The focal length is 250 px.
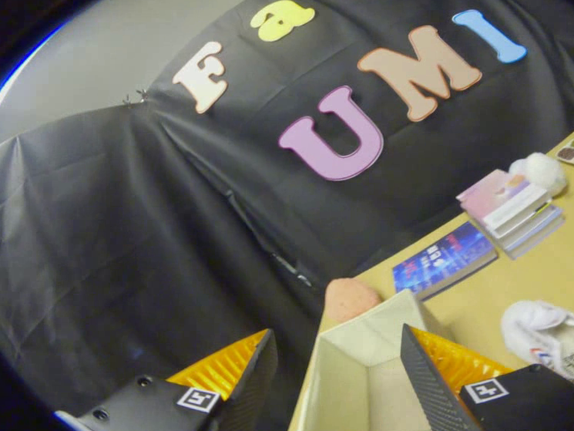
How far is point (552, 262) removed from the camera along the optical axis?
26.5 cm

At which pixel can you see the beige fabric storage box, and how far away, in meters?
[332, 399], 0.291 meters

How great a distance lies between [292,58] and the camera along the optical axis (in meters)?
0.73

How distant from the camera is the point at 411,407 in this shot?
25.0 cm

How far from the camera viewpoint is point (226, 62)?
0.81 m

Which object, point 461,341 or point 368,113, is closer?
point 461,341

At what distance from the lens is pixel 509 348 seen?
0.678ft

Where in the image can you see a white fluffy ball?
(541, 171)

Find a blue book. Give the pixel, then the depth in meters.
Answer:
(443, 258), 0.499 meters

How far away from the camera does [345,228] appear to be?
911mm

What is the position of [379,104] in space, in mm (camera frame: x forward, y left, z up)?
(707, -276, 420)

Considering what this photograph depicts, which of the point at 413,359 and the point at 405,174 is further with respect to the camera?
the point at 405,174

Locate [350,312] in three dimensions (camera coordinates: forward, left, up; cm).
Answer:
(57.5, -15.3, -27.9)

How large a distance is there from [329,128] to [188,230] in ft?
2.10

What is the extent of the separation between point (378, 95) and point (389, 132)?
5.76 inches

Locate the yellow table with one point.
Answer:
[571,264]

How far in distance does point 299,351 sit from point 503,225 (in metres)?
0.84

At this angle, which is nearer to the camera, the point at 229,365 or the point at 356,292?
the point at 229,365

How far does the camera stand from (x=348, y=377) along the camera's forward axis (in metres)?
0.36

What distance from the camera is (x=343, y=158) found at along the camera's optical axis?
2.691 ft

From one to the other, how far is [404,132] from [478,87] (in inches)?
13.59
